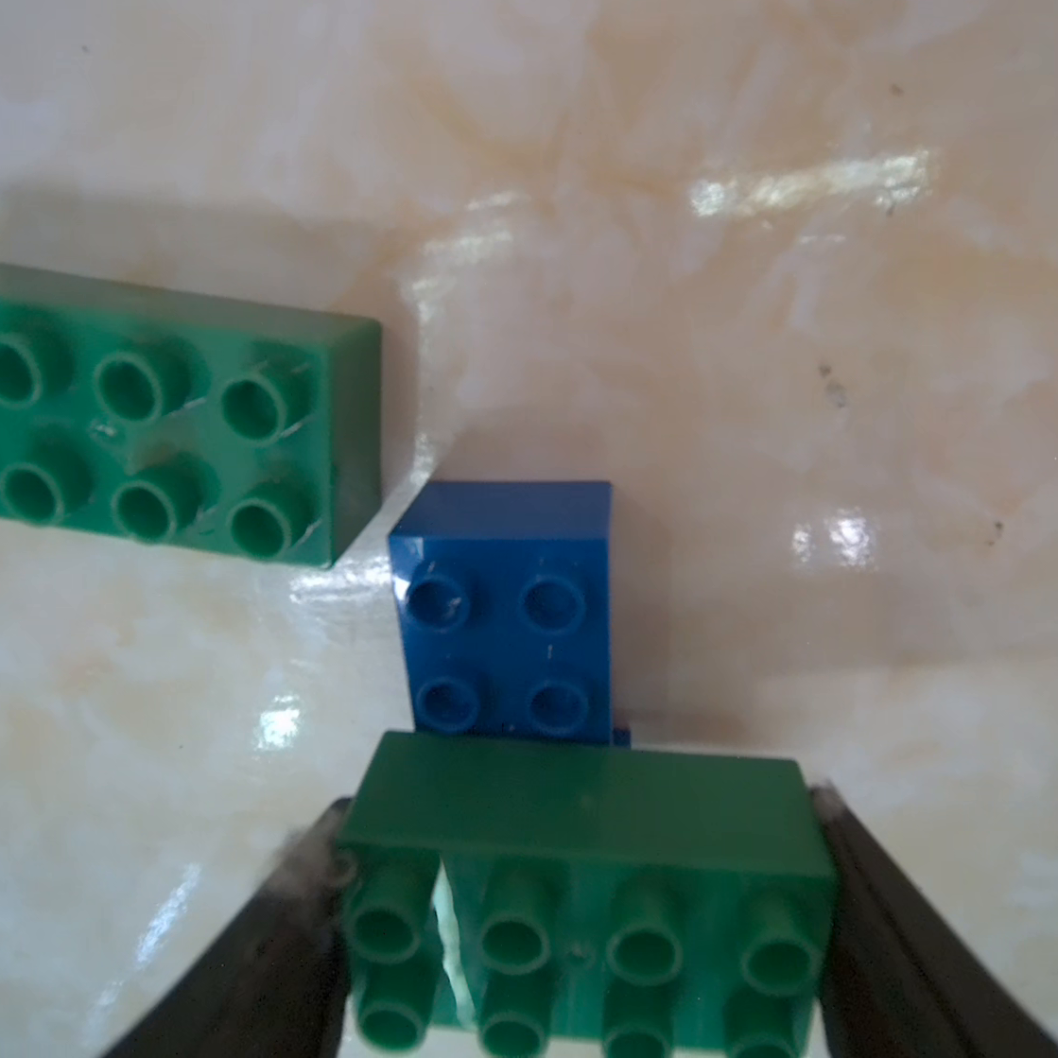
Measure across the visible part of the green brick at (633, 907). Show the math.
True size ≈ 6.0 cm
Edge pixels: (351, 887), (830, 922)
Size in the image = √((830 - 351)² + (922 - 887)²) = 480 px
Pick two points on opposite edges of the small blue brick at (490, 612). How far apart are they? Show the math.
True size ≈ 3.1 cm
Edge pixels: (399, 615), (608, 610)
Size in the image = √((608 - 399)² + (615 - 610)²) = 209 px
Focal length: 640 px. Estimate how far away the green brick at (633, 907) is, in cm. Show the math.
Depth = focal length × true size / size in the image = 640 × 6.0 / 480 = 8.0 cm
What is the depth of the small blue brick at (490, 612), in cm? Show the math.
Depth = focal length × true size / size in the image = 640 × 3.1 / 209 = 9.5 cm
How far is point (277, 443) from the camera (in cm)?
8.7
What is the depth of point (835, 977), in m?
0.081
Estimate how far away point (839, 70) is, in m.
0.084
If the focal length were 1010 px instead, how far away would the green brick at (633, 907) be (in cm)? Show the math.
Depth = focal length × true size / size in the image = 1010 × 6.0 / 480 = 12.6 cm
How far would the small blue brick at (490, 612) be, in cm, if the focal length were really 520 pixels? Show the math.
Depth = focal length × true size / size in the image = 520 × 3.1 / 209 = 7.7 cm
